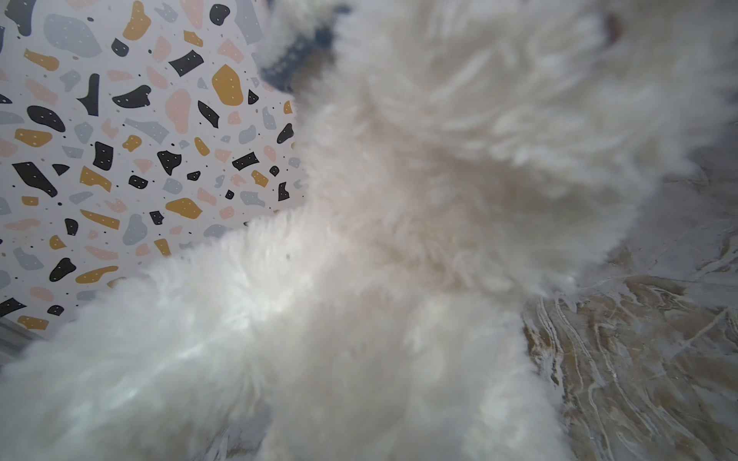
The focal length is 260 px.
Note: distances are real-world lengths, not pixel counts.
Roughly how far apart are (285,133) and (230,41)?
180 millimetres

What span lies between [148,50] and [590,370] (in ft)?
2.51

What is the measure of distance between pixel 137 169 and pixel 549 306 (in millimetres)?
717

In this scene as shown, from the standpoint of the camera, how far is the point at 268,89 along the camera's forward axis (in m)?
0.56

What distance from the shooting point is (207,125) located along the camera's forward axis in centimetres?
53.3

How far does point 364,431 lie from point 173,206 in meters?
0.64

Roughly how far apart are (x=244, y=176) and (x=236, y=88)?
16.6cm

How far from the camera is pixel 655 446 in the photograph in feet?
0.67

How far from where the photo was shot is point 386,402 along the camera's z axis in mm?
75

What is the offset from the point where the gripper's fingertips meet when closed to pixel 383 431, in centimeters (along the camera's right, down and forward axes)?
(0.6, -0.5, -2.7)

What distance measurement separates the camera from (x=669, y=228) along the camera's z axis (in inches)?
12.68

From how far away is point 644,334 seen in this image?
0.26m

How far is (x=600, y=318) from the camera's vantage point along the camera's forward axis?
0.28 meters

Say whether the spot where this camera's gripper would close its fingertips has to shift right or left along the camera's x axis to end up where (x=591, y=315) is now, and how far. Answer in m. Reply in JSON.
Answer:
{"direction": "right", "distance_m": 0.252}

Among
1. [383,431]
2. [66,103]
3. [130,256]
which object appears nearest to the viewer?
[383,431]

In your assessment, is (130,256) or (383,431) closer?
(383,431)

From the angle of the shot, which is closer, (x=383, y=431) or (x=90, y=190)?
(x=383, y=431)

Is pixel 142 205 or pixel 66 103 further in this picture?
pixel 142 205

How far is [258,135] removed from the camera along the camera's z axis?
58.3cm

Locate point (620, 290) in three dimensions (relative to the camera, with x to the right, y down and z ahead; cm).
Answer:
(29.0, 5.0, 29.3)

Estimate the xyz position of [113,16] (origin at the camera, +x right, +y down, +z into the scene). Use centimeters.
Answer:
(-40.6, -34.4, 42.2)

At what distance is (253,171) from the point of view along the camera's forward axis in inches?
23.69

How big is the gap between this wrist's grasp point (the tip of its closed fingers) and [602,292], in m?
0.34

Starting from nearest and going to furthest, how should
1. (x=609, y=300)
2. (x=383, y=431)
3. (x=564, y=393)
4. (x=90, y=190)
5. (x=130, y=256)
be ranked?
(x=383, y=431)
(x=564, y=393)
(x=609, y=300)
(x=90, y=190)
(x=130, y=256)

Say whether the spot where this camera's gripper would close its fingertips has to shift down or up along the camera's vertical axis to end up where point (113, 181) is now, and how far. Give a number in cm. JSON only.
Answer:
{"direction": "up", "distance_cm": 15.9}

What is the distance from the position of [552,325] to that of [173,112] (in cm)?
69.5

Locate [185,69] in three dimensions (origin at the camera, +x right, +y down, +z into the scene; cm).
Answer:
(-33.4, -30.3, 48.6)
